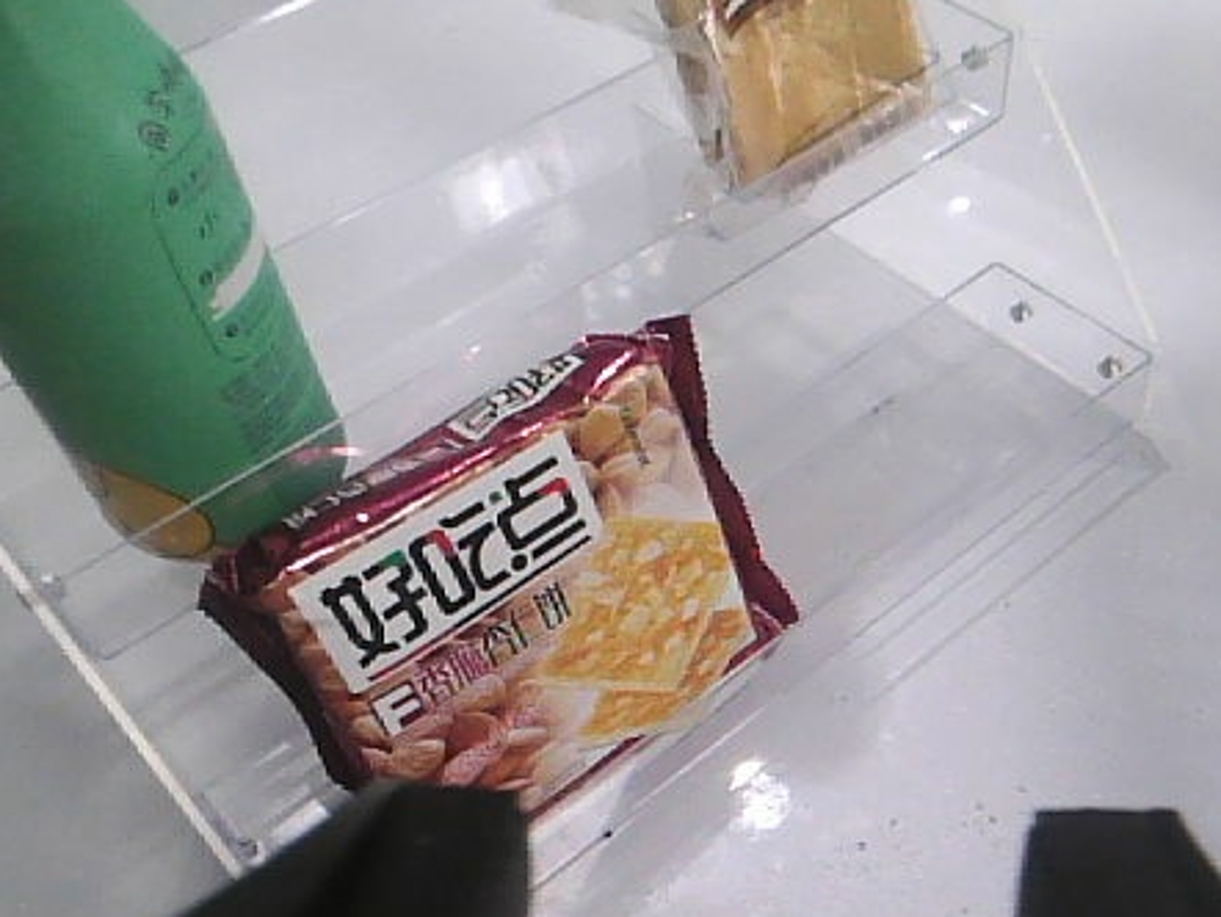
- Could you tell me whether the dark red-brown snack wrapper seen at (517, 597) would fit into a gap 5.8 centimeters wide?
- No
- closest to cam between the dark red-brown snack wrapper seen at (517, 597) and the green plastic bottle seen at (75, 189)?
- Should be the green plastic bottle.
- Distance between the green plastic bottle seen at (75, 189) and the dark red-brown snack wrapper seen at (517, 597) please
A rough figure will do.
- Somewhere around 14 centimeters.
